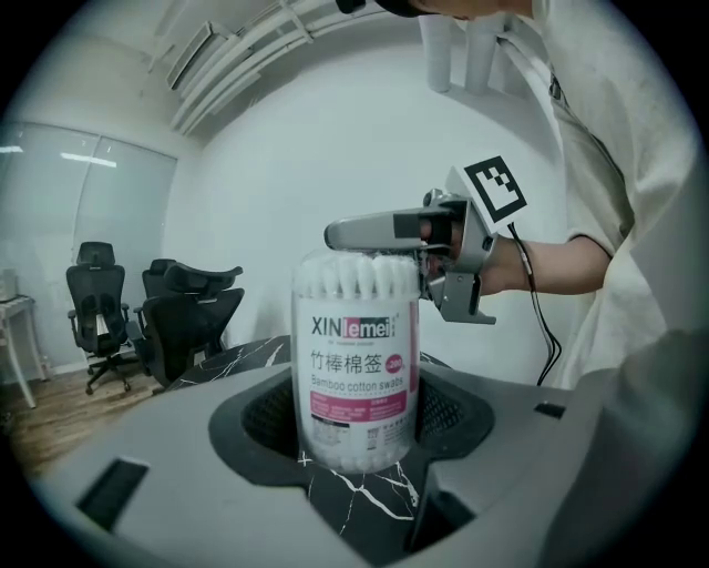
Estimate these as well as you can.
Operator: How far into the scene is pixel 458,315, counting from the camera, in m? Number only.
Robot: 0.150
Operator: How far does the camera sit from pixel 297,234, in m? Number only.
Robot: 0.892
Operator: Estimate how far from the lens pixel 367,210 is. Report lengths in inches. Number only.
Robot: 29.4
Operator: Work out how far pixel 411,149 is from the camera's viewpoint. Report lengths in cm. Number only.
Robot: 65.2
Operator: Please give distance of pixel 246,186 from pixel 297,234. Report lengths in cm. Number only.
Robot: 72.6
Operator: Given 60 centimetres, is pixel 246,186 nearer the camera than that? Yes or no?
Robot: no
